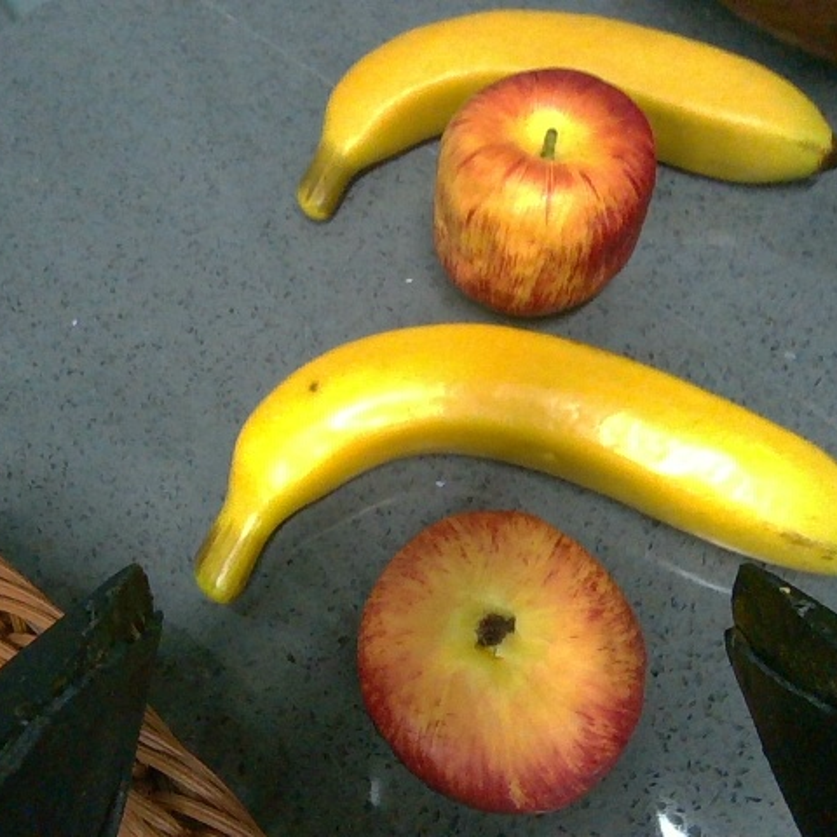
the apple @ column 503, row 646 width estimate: 6.3 cm.
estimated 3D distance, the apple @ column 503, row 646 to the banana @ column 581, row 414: 7.3 cm.
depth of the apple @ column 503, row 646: 15.1 cm.
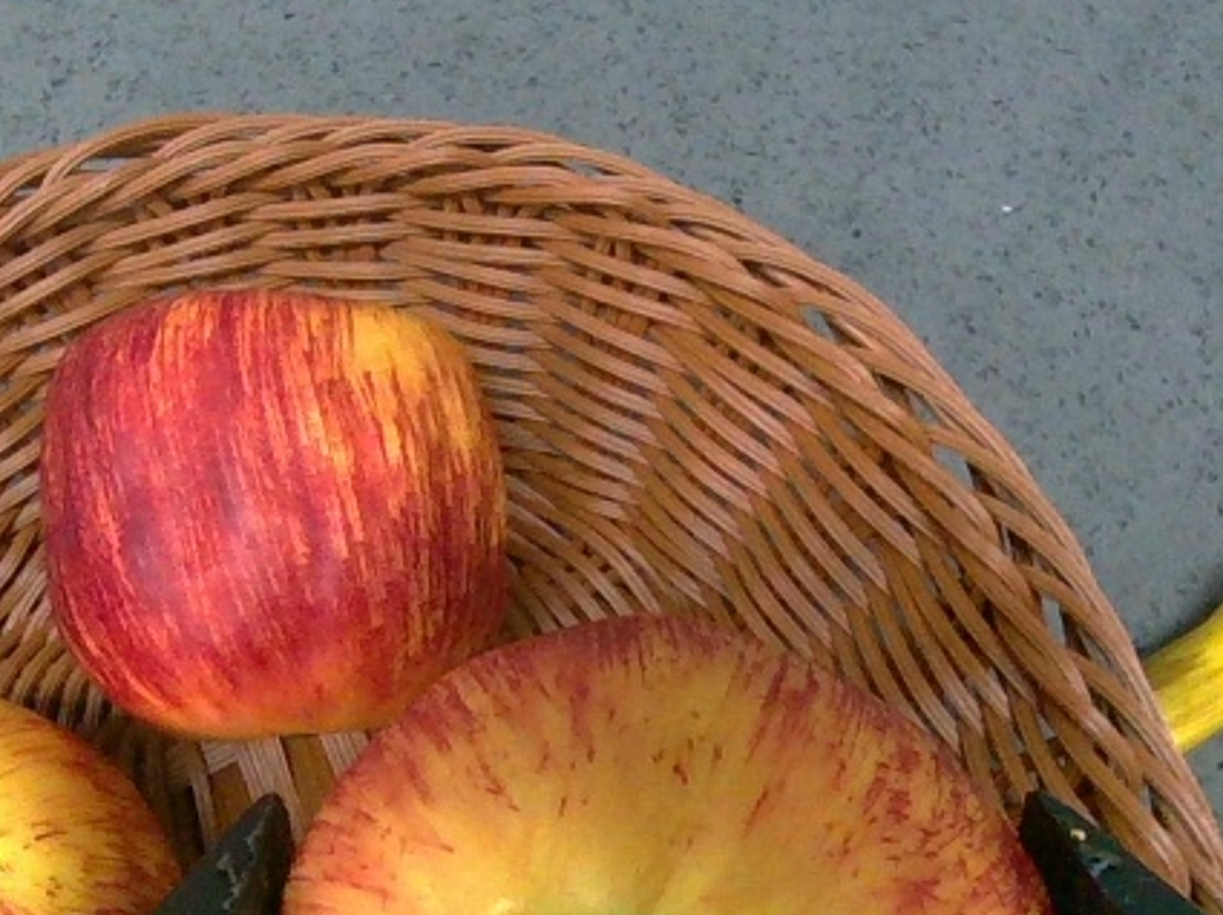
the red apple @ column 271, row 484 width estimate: 6.6 cm.
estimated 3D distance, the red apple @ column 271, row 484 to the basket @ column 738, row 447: 8.5 cm.
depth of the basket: 19.9 cm.
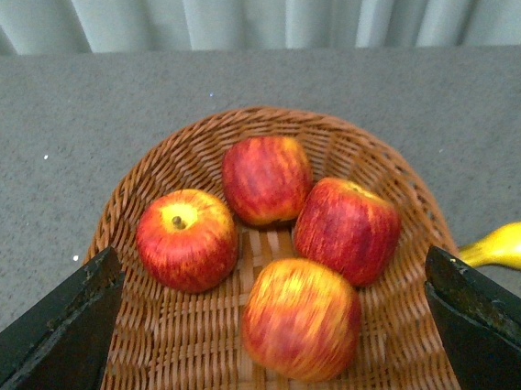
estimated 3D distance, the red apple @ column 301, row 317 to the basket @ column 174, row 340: 11.1 cm.
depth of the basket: 26.4 cm.
